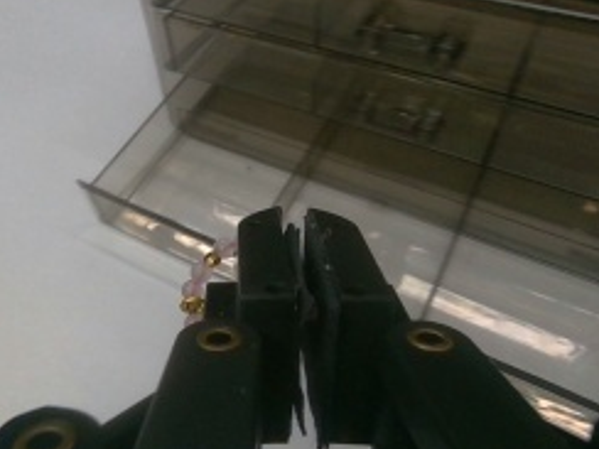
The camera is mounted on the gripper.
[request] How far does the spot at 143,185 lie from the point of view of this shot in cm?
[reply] The spot at 143,185 sits about 25.7 cm away.
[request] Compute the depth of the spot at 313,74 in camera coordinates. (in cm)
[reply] Close to 21.5 cm.
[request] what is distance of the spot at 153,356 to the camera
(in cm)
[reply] I'd say 20.5 cm.
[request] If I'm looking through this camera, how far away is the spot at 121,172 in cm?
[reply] Its depth is about 24.2 cm.
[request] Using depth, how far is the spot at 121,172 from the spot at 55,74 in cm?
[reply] Best guess: 11.9 cm.
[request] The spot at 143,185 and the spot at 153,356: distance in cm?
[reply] Straight line: 9.1 cm.
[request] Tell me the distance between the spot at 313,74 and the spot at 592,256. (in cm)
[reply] Best guess: 13.6 cm.
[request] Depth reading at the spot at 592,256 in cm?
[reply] Roughly 23.1 cm from the viewpoint.
